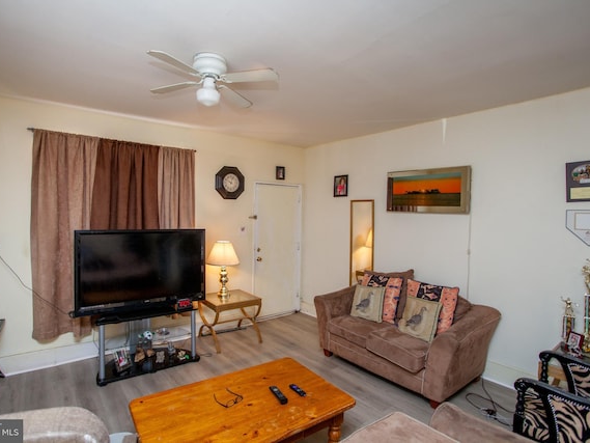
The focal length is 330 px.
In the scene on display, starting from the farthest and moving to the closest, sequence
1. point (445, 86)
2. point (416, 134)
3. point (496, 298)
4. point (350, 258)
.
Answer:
1. point (350, 258)
2. point (416, 134)
3. point (496, 298)
4. point (445, 86)

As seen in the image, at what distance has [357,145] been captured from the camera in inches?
177

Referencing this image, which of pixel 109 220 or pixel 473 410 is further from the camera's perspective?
pixel 109 220

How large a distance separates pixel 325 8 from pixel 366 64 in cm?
71

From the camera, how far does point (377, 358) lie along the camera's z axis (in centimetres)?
306

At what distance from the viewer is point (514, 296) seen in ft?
10.1

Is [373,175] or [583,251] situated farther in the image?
[373,175]

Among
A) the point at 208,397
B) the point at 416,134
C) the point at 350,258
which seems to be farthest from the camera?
the point at 350,258

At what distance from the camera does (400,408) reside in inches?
107

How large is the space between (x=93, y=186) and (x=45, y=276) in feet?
3.17

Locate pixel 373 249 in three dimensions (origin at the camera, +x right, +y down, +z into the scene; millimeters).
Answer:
(995, 355, 4246)

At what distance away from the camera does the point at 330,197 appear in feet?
16.0

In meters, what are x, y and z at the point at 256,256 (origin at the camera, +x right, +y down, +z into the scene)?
(-0.56, 0.51, 4.76)

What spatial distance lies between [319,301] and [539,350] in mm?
1972

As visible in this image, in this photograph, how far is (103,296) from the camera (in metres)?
2.98

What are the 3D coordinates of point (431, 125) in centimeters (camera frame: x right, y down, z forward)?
(149, -105, 368)

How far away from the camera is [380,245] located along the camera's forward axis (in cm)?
418

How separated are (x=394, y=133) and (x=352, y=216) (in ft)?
3.91

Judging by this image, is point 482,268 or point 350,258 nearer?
point 482,268

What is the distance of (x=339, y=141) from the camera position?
4721 millimetres

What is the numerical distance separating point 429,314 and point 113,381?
2.95 metres

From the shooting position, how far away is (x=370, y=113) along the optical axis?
3380 millimetres

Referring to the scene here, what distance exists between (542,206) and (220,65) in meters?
2.87
